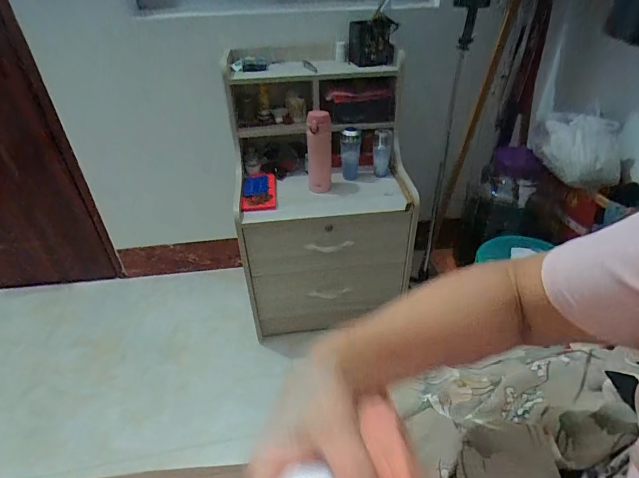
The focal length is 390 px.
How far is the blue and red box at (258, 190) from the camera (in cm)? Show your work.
Opposite edges: (259, 173), (259, 211)
Physical span ≈ 10.9 cm
Apparent span = 211 - 173 = 38 px
Distance from the camera = focal length × physical span / apparent span = 390 × 10.9 / 38 = 111.9 cm
